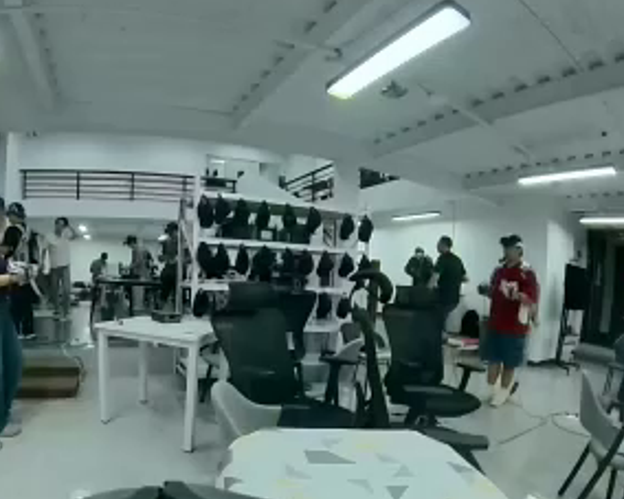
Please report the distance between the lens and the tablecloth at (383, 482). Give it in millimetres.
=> 651 mm
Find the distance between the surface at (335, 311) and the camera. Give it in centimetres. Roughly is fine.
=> 375 cm
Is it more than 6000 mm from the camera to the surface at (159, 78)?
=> no
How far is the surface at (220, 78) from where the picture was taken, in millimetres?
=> 2891 mm
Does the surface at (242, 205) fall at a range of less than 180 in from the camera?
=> yes
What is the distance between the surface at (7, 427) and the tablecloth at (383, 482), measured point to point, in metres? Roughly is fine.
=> 2.31 m
